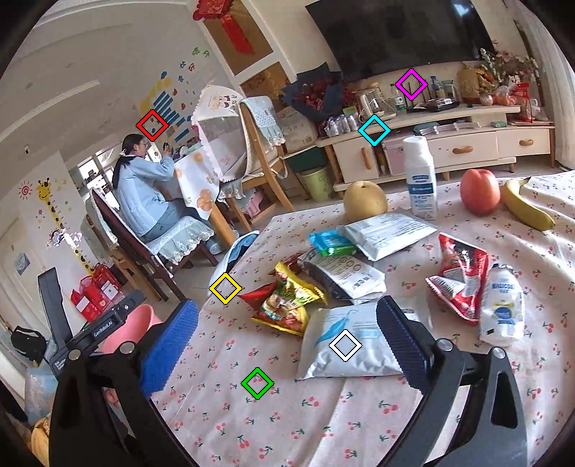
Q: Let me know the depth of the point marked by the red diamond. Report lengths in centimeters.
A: ~213.3cm.
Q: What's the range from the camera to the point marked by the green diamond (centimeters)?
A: ~22.0cm.
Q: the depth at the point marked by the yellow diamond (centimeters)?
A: ~42.0cm.
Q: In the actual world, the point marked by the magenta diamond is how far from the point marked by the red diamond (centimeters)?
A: ~279.5cm.
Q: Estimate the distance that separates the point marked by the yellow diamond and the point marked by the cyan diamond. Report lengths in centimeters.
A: ~120.5cm.
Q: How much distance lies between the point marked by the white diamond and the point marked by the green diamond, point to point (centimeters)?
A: ~11.8cm.
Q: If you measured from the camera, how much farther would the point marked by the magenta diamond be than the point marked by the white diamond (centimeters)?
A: ~86.8cm.
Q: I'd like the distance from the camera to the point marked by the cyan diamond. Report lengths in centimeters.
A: ~113.3cm.
